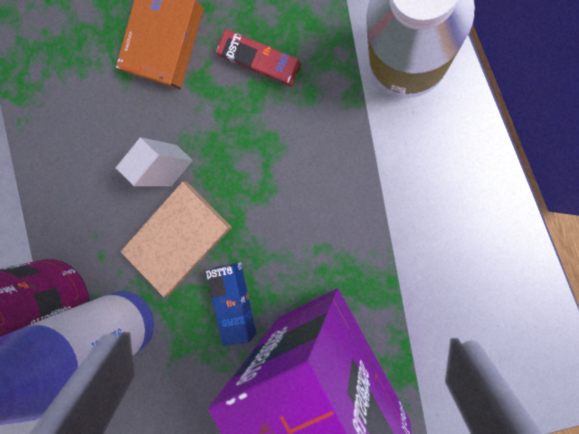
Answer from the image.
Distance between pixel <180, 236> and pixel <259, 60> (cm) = 13.7 centimetres
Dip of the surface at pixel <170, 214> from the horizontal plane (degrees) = 0°
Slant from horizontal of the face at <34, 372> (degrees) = 68°
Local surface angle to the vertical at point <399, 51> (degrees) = 30°
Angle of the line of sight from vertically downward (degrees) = 11°
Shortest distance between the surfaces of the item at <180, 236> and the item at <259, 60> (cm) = 9.3 centimetres
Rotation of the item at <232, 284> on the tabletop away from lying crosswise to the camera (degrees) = 78°
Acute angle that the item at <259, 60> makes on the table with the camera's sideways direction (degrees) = 24°
